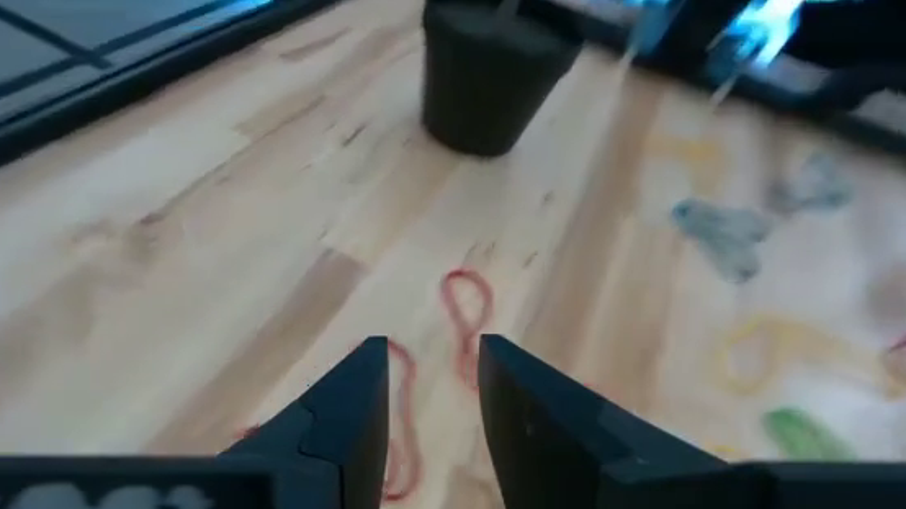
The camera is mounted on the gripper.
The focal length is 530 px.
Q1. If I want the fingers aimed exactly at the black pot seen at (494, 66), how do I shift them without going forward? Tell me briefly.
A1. 2.3 inches to the right and 2.4 inches up.

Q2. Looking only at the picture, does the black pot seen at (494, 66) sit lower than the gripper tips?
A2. No.

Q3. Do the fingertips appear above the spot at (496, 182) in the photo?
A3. No.

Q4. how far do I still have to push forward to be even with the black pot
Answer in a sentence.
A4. That'd be 11.1 inches.

